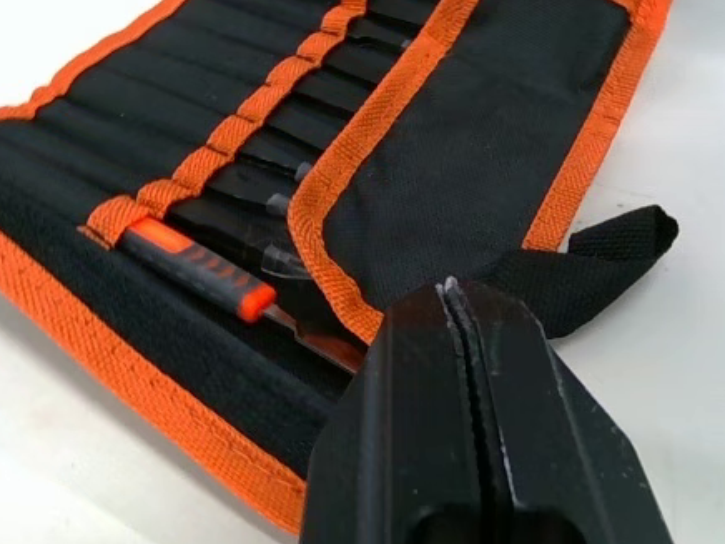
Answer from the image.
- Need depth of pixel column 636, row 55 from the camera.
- Roughly 188 millimeters
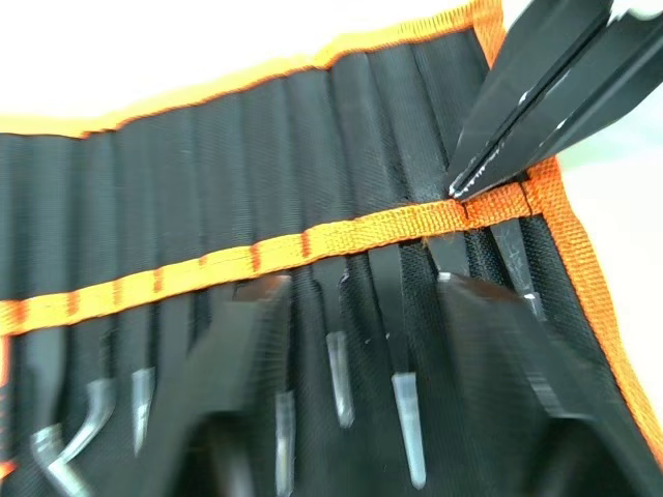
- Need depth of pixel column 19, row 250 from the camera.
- Roughly 133 millimeters
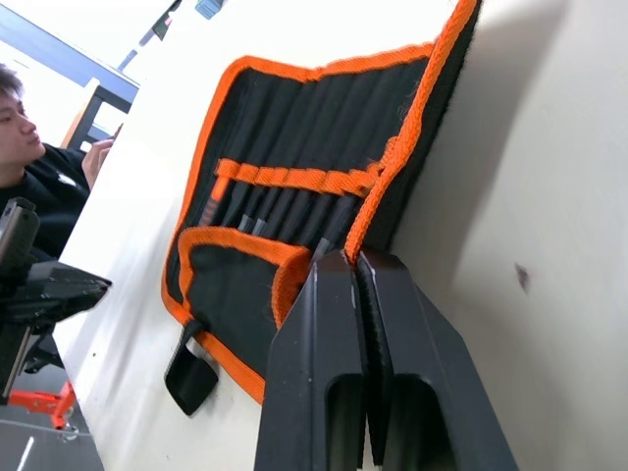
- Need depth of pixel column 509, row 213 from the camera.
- Roughly 103 millimeters
